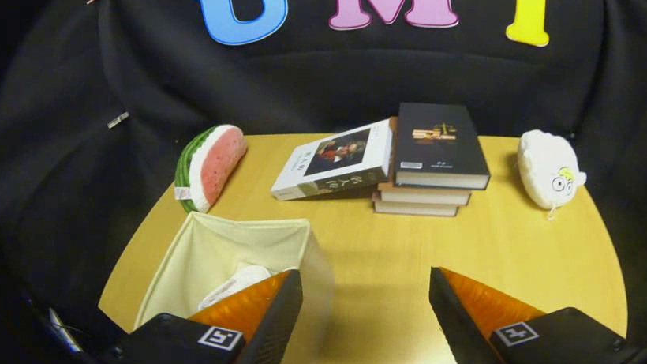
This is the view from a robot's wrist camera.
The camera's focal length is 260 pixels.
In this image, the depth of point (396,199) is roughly 0.46 metres.
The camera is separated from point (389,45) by 0.62 metres.
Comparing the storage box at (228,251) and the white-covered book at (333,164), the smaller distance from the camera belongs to the storage box.
